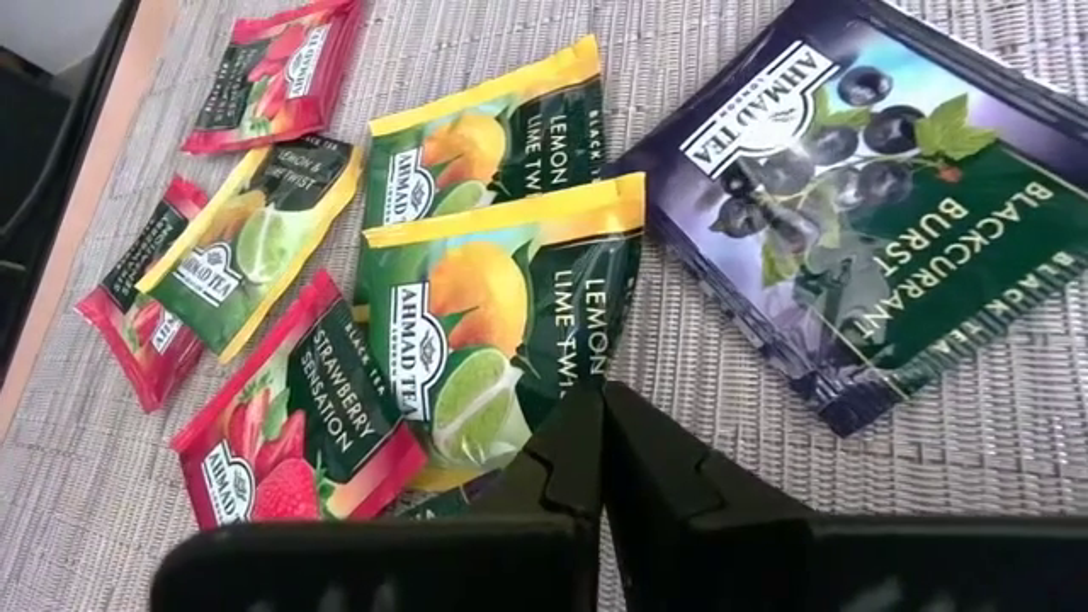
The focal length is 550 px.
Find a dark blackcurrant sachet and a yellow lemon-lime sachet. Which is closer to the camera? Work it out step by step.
Dark blackcurrant sachet: at (850, 221), depth ≈ 10.1 cm
Yellow lemon-lime sachet: at (493, 315), depth ≈ 12.8 cm
Depths: 10.1 < 12.8
Closer to the camera: dark blackcurrant sachet
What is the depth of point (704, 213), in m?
0.11
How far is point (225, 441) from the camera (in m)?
0.15
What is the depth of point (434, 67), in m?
0.17
